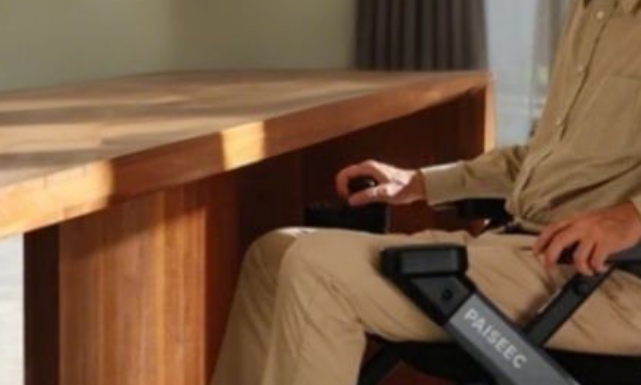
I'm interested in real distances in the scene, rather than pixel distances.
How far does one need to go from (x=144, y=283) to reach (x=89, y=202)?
126 cm

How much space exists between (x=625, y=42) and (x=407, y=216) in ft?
4.68

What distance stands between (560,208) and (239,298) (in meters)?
0.49

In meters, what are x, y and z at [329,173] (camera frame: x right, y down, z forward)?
(0.02, -0.04, 4.94)

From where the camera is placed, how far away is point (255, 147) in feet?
12.2

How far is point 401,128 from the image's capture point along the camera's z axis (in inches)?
194

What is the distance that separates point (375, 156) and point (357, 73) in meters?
0.29

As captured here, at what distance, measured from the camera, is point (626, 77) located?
3.41 m

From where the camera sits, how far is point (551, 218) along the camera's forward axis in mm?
3500

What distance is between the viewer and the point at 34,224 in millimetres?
2826

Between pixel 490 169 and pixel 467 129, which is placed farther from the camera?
pixel 467 129

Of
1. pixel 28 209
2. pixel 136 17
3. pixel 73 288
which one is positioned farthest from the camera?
pixel 136 17

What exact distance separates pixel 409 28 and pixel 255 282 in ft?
18.8

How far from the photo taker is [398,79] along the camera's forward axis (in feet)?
15.7

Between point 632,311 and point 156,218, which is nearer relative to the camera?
point 632,311

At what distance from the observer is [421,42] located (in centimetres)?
914

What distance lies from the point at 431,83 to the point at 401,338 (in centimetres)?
145

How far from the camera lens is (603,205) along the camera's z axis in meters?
3.45

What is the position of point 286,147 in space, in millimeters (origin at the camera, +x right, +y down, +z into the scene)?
(-56, -74, 3887)

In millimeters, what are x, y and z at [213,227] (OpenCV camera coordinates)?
(-205, 67, 4523)

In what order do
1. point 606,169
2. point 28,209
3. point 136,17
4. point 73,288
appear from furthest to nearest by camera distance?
point 136,17 → point 73,288 → point 606,169 → point 28,209

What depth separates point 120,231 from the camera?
4.23m

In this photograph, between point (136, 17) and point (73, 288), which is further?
point (136, 17)
